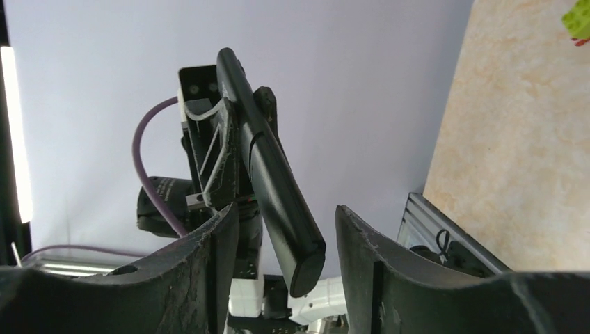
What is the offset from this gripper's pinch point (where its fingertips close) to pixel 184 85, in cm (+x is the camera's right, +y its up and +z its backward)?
(-10.0, 9.9, -13.2)

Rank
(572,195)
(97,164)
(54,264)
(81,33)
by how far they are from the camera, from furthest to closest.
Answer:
(54,264), (97,164), (81,33), (572,195)

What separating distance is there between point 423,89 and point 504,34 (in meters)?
0.203

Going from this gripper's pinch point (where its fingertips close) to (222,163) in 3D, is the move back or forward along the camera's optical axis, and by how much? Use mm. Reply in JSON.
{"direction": "forward", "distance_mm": 29}

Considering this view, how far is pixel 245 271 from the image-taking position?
35.2 centimetres

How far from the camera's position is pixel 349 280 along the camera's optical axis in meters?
0.112

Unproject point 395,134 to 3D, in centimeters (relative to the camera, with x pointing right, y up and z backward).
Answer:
(23.7, 8.1, -71.1)

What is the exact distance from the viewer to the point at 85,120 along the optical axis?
0.668m

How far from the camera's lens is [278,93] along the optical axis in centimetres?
67.1

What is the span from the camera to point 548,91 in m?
0.402

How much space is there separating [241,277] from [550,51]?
0.506 m

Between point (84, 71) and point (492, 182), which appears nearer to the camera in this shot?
point (492, 182)

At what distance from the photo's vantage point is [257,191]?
0.148 metres

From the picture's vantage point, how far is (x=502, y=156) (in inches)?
18.53

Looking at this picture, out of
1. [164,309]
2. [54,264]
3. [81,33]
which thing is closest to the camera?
[164,309]

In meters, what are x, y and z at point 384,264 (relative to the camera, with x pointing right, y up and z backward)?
(0.023, -0.025, -0.077)

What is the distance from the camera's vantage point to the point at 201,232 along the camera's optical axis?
106mm

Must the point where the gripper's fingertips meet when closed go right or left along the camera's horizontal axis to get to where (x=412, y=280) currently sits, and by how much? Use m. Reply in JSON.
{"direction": "right", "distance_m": 0.028}

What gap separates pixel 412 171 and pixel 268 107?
0.657 metres

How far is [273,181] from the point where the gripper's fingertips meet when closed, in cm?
2.5

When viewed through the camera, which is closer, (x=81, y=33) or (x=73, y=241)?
(x=81, y=33)

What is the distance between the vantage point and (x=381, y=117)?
69.8cm

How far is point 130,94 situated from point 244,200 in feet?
1.892

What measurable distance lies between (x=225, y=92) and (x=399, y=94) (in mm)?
582

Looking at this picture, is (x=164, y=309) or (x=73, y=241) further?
(x=73, y=241)

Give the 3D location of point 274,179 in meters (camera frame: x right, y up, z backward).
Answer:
(-0.009, -0.005, -0.129)

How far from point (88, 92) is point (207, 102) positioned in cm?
55.9
